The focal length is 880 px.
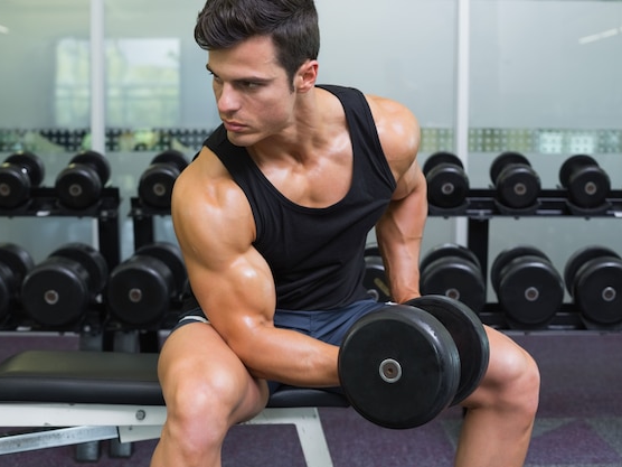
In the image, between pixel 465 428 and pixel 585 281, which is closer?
pixel 465 428

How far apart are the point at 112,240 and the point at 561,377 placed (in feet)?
6.07

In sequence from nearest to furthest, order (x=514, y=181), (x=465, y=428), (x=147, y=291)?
(x=465, y=428)
(x=147, y=291)
(x=514, y=181)

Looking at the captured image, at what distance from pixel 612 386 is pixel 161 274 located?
5.72 feet

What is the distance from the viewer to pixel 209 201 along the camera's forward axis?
165cm

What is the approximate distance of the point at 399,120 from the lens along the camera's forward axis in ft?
6.21

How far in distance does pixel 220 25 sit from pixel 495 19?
305cm

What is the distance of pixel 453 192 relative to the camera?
3403 mm

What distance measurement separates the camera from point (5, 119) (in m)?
4.33

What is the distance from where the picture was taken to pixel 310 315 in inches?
73.2

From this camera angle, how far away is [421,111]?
14.3ft

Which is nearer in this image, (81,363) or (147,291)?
(81,363)

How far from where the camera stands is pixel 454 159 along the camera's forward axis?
12.6 ft

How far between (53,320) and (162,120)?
174 cm

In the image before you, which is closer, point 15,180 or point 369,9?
point 15,180

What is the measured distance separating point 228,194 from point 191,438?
458mm

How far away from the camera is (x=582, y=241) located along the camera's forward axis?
4.43 m

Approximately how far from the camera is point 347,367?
4.93 feet

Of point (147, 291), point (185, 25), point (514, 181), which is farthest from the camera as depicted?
point (185, 25)

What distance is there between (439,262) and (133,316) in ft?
3.42

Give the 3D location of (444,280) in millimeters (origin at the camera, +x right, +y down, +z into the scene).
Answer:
(452, 159, 2970)

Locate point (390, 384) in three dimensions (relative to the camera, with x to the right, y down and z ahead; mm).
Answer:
(134, 253, 1473)

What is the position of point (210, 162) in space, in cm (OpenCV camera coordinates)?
(-20, -14, 173)
